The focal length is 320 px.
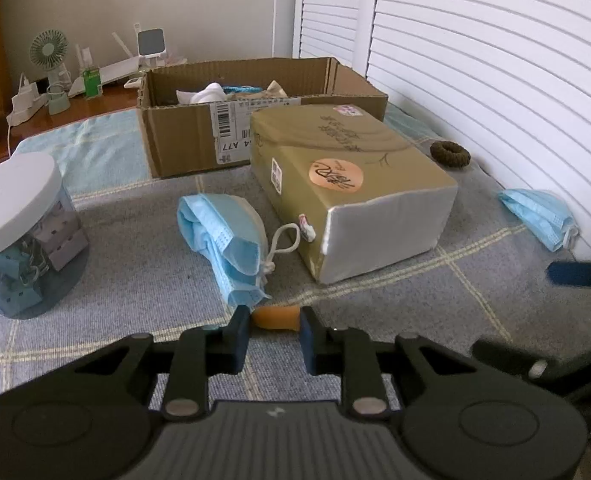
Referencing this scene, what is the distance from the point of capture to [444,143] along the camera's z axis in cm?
29.9

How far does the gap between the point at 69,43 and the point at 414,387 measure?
1035mm

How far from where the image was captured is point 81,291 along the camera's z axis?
0.551ft

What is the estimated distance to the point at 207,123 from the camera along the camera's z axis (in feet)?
0.763

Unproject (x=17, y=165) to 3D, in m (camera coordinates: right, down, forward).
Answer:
(-0.187, -0.051, 0.150)

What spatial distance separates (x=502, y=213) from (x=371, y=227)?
0.176 meters

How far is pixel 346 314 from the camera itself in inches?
6.77

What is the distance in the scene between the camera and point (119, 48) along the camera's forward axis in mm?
684

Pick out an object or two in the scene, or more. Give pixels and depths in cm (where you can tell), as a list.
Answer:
- crumpled blue face mask (221, 235): 15.4 cm
- brown hair scrunchie (449, 154): 27.9 cm
- white louvred doors (493, 58): 26.7 cm
- grey checked bedspread (108, 336)
- gold-wrapped box (347, 182): 16.2 cm
- open cardboard box (202, 122): 23.0 cm

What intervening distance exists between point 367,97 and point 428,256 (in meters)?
0.151

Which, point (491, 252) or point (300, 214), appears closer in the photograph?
point (300, 214)

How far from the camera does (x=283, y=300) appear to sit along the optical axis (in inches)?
6.89

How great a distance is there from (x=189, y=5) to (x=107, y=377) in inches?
38.12

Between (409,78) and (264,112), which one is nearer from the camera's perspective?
(264,112)

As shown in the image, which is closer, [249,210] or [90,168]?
[249,210]

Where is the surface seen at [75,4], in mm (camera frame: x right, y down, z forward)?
(-591, -656, 533)

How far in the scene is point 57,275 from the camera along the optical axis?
172mm

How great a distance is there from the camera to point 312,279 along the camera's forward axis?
18.7 centimetres
